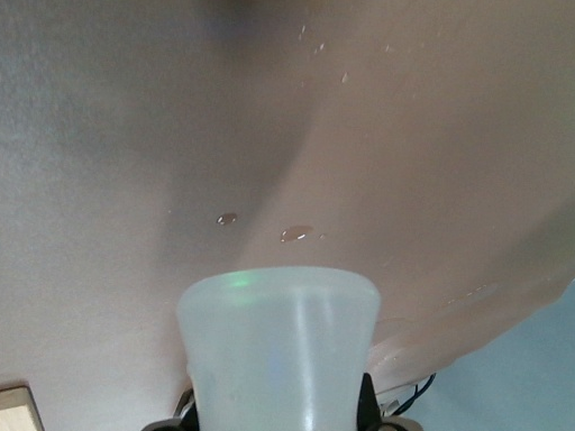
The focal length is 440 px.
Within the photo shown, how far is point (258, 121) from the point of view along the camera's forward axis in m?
0.216

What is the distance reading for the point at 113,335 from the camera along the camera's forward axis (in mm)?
342

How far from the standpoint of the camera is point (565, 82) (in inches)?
10.51

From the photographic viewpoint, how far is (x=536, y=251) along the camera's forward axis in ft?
1.726

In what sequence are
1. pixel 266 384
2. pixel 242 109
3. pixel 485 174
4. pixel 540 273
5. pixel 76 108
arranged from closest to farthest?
pixel 266 384, pixel 76 108, pixel 242 109, pixel 485 174, pixel 540 273

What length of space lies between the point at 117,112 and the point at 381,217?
20.5 cm

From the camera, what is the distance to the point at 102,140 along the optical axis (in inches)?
7.75

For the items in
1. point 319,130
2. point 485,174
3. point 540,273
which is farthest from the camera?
point 540,273

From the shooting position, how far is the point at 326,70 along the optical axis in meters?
0.203

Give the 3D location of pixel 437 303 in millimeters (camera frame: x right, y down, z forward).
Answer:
(201, 118, 564)

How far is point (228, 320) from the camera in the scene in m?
0.126

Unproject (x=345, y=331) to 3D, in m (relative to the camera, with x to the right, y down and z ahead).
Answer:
(0.017, 0.034, 0.124)

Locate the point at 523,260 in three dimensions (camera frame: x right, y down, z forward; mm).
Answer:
(307, 59, 540)

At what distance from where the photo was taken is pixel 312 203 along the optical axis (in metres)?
0.285

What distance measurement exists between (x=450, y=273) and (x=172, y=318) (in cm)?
31.1

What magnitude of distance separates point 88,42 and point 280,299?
11.7 centimetres

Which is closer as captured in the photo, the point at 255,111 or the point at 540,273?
the point at 255,111

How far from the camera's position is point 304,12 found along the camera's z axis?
0.178 metres

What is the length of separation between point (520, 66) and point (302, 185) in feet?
0.470

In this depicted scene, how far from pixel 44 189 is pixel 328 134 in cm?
14.1

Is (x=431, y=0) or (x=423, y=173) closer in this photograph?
(x=431, y=0)

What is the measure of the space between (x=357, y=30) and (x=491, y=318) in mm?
682

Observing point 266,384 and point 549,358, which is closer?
point 266,384
